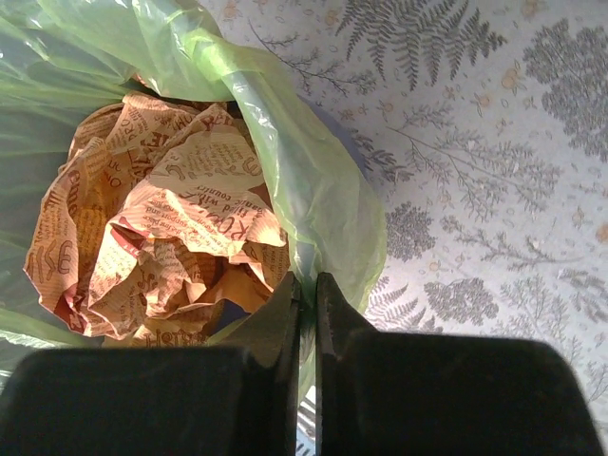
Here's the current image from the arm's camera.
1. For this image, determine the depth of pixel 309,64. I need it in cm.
38.5
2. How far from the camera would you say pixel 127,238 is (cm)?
17.7
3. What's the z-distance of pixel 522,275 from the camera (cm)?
36.1
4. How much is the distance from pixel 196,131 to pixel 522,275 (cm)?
33.2
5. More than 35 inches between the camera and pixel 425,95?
No
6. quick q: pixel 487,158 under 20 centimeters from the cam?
No
